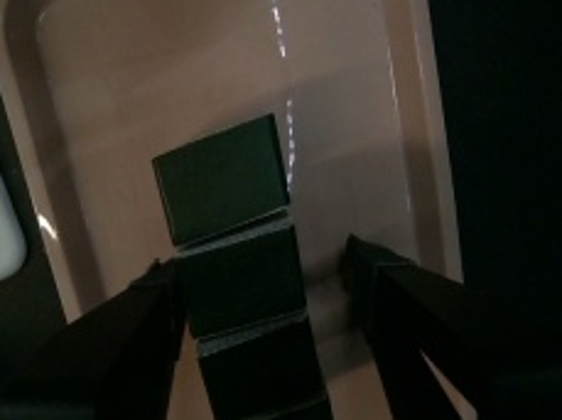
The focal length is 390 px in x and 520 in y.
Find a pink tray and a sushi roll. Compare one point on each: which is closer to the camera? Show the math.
Pink tray: at (106, 77), depth: about 14.4 cm
Sushi roll: at (229, 190), depth: about 12.2 cm
Depths: 12.2 < 14.4
Closer: sushi roll
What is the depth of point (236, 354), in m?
0.13
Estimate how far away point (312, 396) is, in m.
0.13
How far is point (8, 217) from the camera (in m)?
0.15
